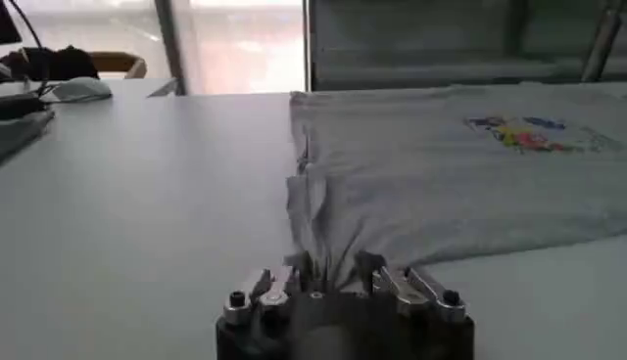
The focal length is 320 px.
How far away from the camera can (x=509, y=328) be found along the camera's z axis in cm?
18.2

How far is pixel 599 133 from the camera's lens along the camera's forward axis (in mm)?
435

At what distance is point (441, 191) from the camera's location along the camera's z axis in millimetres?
308

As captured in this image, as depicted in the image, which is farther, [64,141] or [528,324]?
[64,141]

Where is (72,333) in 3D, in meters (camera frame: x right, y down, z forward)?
(-0.141, 0.087, 0.186)

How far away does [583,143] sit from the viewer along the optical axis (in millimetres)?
406

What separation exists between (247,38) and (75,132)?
1324 mm

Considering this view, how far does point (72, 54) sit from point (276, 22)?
0.939m

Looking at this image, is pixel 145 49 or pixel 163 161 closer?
pixel 163 161

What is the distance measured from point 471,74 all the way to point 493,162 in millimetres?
972

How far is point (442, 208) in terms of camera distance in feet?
0.924

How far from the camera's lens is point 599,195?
0.971ft

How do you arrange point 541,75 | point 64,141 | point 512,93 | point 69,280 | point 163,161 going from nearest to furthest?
1. point 69,280
2. point 163,161
3. point 64,141
4. point 512,93
5. point 541,75

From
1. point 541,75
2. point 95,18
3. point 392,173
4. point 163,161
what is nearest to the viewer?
point 392,173

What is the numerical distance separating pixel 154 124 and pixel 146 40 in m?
1.452

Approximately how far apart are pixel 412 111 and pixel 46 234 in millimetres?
500

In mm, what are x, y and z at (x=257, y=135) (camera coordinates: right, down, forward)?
(-81, -69, 456)

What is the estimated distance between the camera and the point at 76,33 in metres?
1.631

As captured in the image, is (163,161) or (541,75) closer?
(163,161)

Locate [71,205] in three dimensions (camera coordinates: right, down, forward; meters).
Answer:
(-0.232, 0.021, 0.306)

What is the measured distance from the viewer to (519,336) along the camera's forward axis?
178 mm

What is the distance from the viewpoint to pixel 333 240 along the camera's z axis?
25.2cm

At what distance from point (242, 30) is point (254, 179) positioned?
1.516 meters
